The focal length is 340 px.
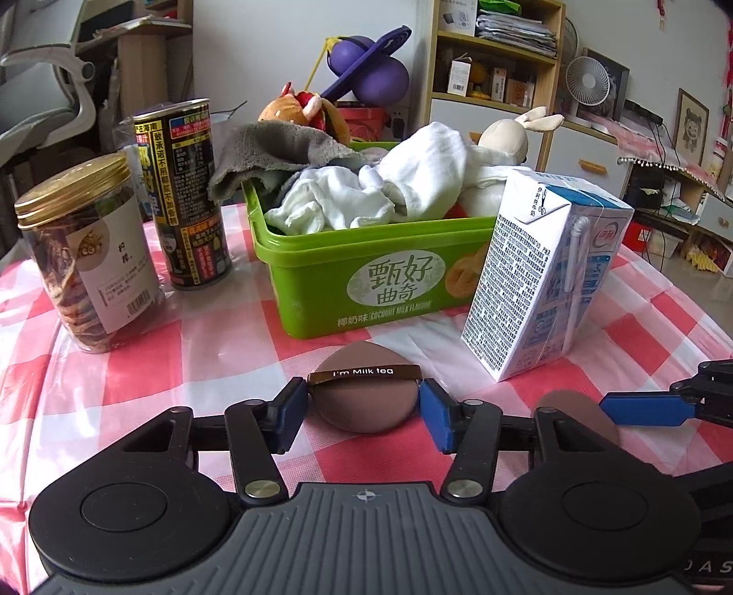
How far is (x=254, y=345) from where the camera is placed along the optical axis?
18.7 centimetres

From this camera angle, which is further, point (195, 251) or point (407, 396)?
point (195, 251)

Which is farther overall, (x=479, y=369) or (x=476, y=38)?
(x=476, y=38)

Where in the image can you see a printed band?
(365, 373)

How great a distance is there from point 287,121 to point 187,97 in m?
1.214

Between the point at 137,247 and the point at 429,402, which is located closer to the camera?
the point at 429,402

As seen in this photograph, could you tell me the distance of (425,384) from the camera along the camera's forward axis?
0.465 ft

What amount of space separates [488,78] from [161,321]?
44.18 inches

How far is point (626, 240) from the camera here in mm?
1035

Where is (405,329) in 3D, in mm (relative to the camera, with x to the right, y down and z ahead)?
(24, 12, 202)

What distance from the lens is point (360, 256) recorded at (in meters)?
0.159

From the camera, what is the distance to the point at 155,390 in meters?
0.156

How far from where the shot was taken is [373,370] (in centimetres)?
15.9

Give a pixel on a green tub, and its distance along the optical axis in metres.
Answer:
(367, 270), 0.174 metres

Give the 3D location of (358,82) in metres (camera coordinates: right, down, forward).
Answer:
(-0.019, -0.630, 0.800)

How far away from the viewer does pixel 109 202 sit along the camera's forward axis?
0.141m

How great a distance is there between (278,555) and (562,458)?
61 millimetres

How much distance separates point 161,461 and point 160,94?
1360mm

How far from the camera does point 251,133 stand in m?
0.192
